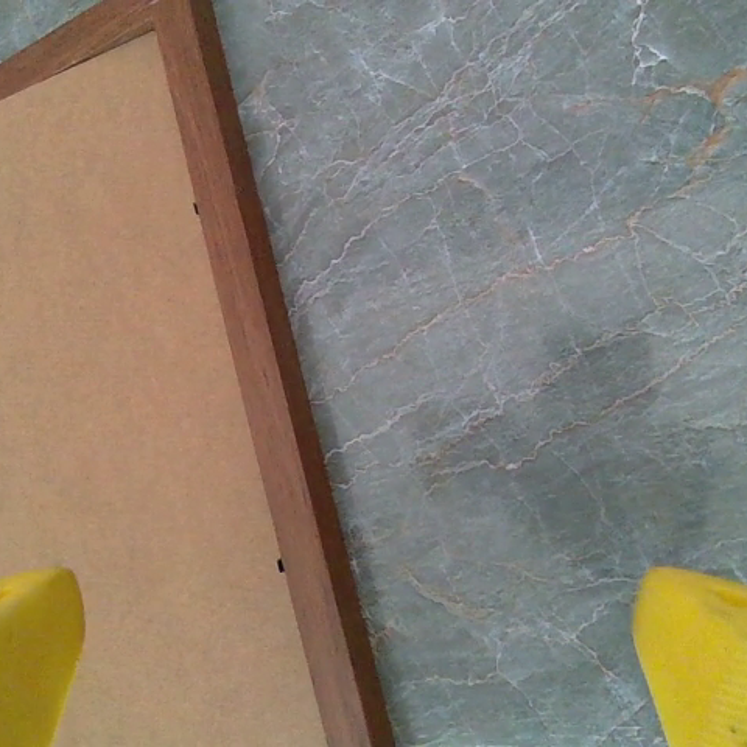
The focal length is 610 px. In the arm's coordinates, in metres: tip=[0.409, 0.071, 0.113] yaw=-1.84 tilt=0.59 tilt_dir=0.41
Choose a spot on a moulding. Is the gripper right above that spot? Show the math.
Moulding: at (260, 358)
Where the gripper would land: (480, 485)
Gap right in the image ≈ -0.069 m
Gap up in the image ≈ 0.038 m
Image right, in the arm's axes = (cos(yaw), sin(yaw)) = (cos(-1.84), sin(-1.84)) = (-0.266, -0.964)
Image up, in the arm's axes = (-sin(yaw), cos(yaw)) = (0.964, -0.266)
Move = gap right × image right + gap up × image up = -0.069 × (-0.266, -0.964) + 0.038 × (0.964, -0.266) = (0.055, 0.056) m
Target = tip + move = (0.409, 0.071) + (0.055, 0.056) = (0.464, 0.127) m
Length of the move = √(0.055² + 0.056²) = 0.078 m
Lined up (within 0.02 m)? 0.078 ≥ 0.02, so no
